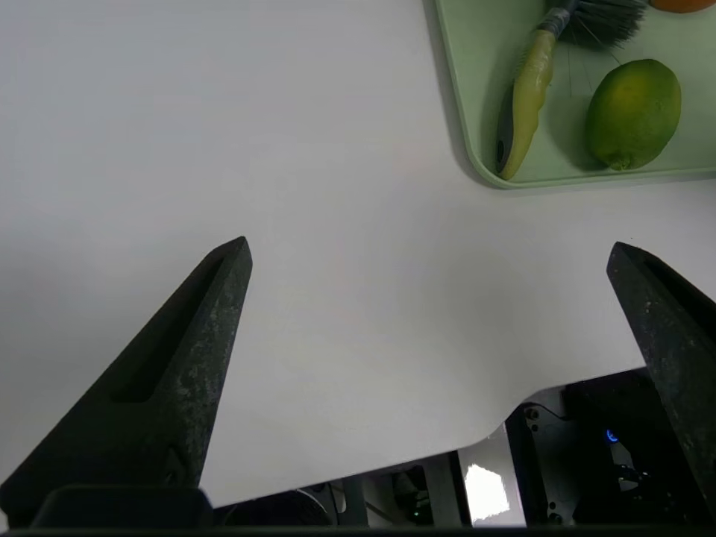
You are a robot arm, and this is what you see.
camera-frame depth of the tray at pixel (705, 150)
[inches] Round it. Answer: Roughly 15 inches.
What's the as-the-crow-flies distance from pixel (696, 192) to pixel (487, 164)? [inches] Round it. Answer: About 8 inches, straight-line.
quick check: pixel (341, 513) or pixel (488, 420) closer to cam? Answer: Pixel (488, 420) is in front.
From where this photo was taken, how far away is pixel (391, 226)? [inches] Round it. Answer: About 13 inches from the camera.
